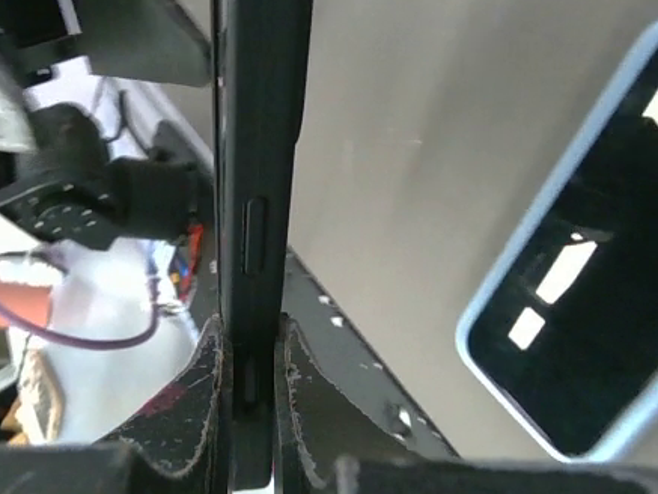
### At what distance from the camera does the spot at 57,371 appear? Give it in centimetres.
74.5 centimetres

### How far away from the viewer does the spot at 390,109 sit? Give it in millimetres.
317 millimetres

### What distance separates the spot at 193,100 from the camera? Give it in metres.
0.501 metres

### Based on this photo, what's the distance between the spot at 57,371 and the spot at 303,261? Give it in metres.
0.532 metres

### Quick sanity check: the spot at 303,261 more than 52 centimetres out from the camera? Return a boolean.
False

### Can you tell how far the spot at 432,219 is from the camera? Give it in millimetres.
291 millimetres

